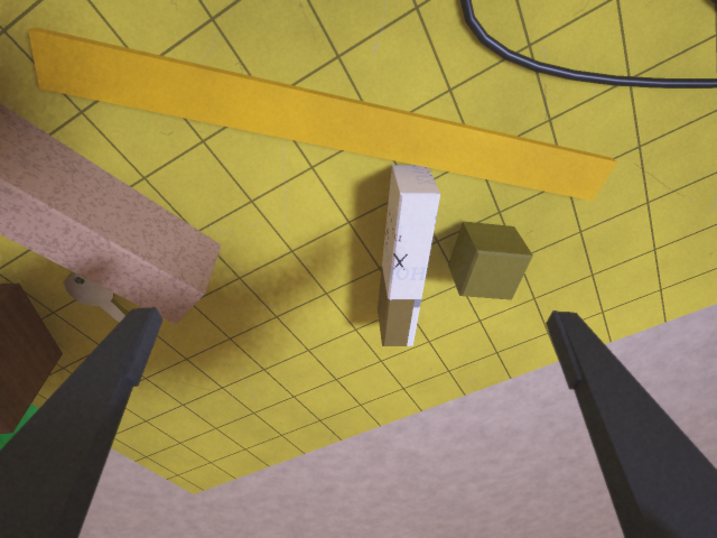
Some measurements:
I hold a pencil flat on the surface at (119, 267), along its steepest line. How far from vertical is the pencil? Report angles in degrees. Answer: About 90°
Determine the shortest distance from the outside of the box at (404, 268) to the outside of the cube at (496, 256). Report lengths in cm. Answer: About 1.6 cm
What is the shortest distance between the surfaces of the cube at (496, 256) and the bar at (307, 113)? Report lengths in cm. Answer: About 2.0 cm
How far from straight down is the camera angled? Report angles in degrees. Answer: About 38°
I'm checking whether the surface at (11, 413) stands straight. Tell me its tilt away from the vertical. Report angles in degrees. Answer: About 0°
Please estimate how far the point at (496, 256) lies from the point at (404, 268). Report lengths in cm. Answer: About 3.6 cm
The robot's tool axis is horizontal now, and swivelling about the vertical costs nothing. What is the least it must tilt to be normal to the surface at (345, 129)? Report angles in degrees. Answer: About 90°
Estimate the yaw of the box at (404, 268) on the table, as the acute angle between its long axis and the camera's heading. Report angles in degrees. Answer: About 7°
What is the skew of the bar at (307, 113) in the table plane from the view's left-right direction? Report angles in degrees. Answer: About 13°
